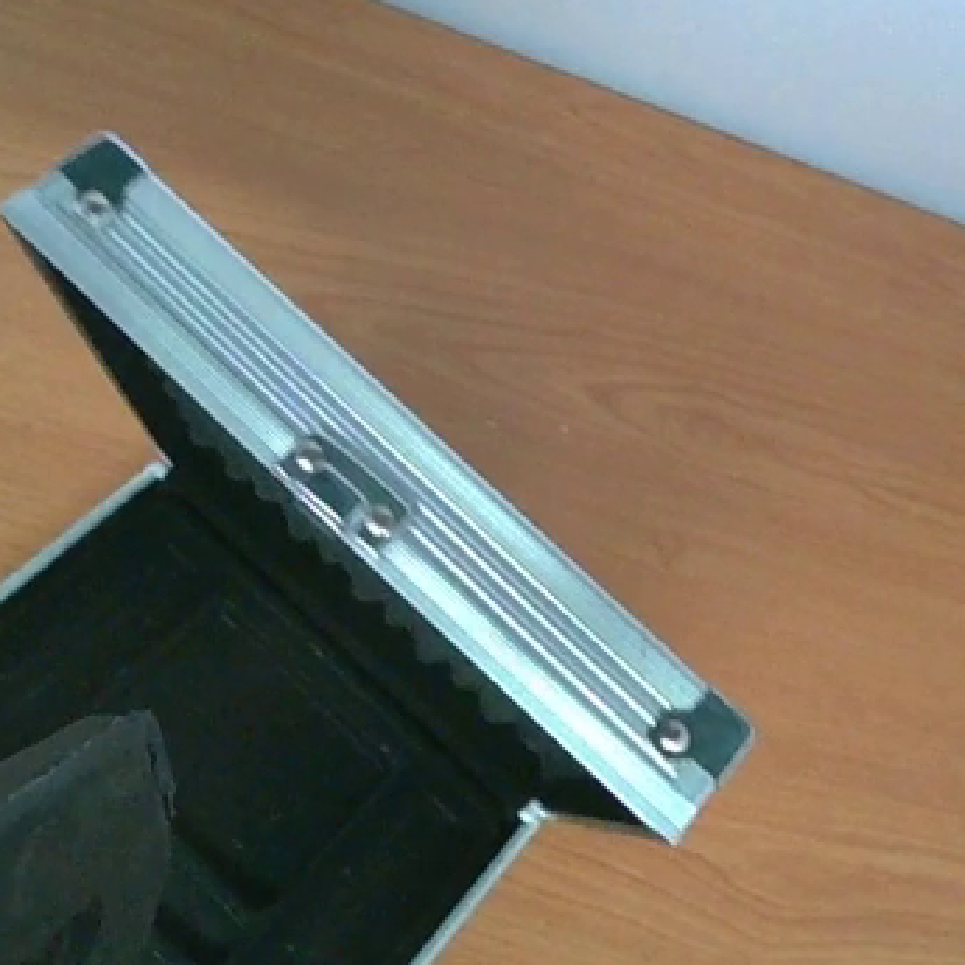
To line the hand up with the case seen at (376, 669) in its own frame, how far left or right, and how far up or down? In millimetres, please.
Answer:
left: 108, down: 214
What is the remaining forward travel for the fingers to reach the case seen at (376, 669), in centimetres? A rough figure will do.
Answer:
27
